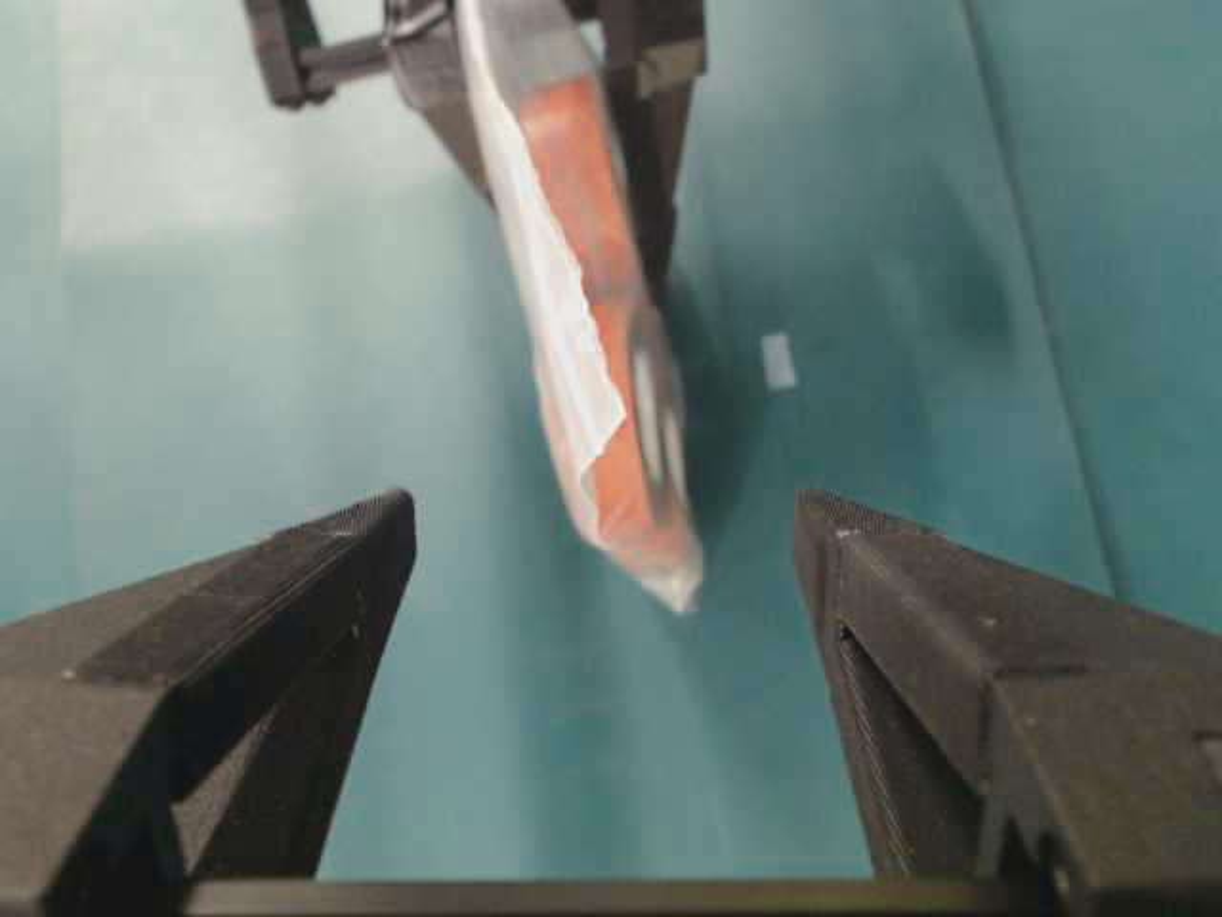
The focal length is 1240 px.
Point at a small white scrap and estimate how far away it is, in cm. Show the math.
Pixel: (778, 358)
Edges: (772, 335), (783, 388)
Size in pixels = √((783 − 772)² + (388 − 335)²) = 54 px
True size ≈ 1.8 cm
Distance = focal length × true size / size in pixels = 1240 × 1.8 / 54 = 41.3 cm
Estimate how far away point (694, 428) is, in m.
0.405
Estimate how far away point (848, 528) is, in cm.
13.1
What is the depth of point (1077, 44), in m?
0.418
